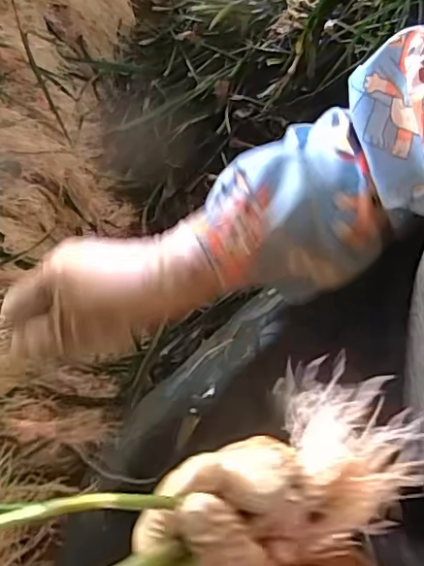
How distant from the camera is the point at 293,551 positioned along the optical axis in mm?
258

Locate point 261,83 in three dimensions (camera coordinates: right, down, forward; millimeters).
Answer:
(79, -318, 816)

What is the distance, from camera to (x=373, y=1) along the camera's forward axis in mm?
618

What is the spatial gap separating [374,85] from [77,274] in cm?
22.3

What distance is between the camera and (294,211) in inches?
13.59

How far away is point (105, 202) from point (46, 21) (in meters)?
0.287

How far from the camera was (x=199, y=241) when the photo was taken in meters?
0.353

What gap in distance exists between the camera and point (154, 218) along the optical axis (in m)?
0.855

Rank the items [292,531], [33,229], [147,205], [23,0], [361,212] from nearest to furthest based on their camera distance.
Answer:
[292,531], [361,212], [33,229], [23,0], [147,205]

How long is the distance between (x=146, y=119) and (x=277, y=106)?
0.222m

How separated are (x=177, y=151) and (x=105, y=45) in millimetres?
233

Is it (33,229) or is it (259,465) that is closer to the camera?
(259,465)

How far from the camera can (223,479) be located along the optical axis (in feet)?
0.838

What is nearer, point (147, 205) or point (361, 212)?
point (361, 212)

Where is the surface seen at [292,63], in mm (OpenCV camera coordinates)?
(123, -334, 775)

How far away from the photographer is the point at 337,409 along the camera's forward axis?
308 mm

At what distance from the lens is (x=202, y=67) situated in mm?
878

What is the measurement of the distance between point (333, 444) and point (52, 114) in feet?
1.656

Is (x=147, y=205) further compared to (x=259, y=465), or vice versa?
(x=147, y=205)

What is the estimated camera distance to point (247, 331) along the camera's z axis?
1.475 feet

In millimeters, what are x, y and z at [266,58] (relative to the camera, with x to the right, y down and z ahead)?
(87, -358, 811)

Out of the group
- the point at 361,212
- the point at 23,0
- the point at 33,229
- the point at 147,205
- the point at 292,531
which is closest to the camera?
the point at 292,531

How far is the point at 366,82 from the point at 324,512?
0.237 m
